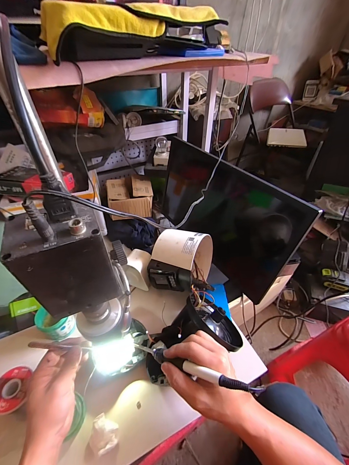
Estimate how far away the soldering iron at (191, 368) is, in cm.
29.6
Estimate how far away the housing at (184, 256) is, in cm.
50.5
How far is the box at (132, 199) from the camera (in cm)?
102.3
